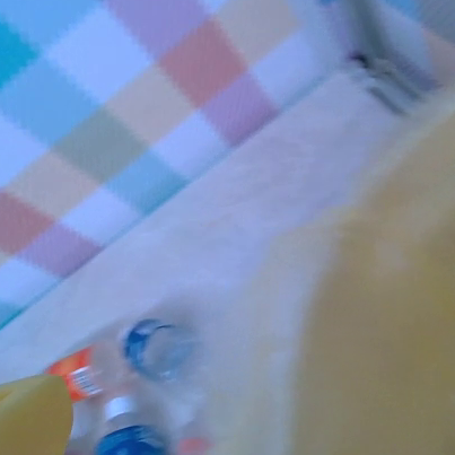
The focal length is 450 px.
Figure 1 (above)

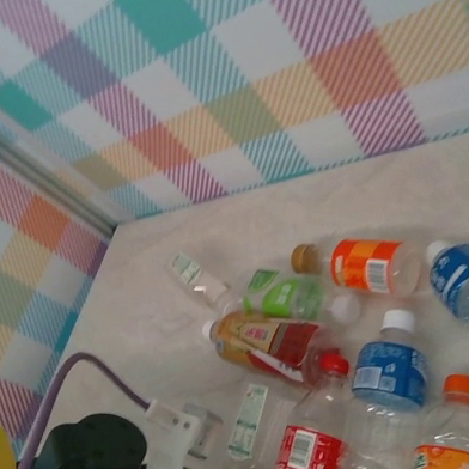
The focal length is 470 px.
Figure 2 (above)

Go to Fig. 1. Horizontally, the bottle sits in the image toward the left.
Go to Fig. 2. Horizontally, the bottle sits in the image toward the right.
